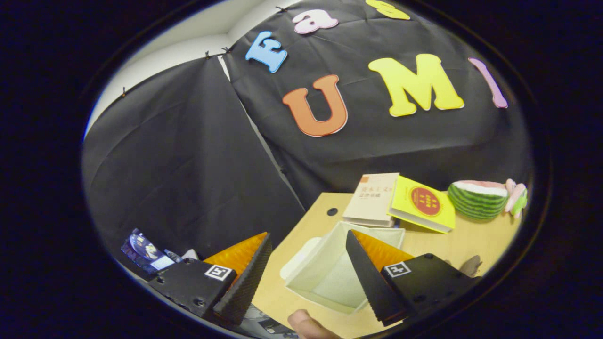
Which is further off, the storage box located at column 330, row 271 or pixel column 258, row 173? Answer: pixel column 258, row 173
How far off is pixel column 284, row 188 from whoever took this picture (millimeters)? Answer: 1036
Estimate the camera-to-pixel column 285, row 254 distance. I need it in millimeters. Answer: 550
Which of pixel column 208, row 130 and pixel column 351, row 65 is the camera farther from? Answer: pixel column 208, row 130
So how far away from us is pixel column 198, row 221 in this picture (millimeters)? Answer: 687
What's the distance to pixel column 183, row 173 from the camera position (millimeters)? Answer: 659
